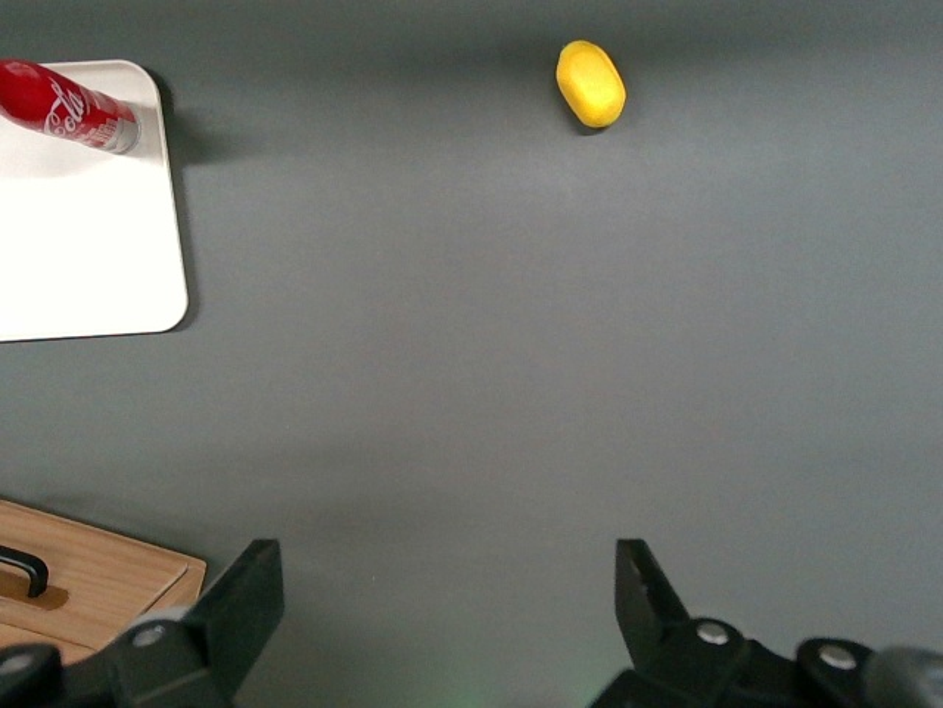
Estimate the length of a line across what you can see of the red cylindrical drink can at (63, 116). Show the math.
Actual size ≈ 4.8 cm
Edges: (57, 137), (74, 83)
Size in the image = √((74 - 57)² + (137 - 83)²) = 57 px
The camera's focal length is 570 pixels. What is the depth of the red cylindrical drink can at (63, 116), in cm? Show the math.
Distance from the camera = focal length · actual size / size in the image = 570 · 4.8 / 57 = 48.0 cm
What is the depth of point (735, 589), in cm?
66.7
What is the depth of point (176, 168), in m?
0.579
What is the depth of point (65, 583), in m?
0.534
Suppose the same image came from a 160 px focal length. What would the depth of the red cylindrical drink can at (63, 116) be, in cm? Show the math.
Distance from the camera = focal length · actual size / size in the image = 160 · 4.8 / 57 = 13.5 cm
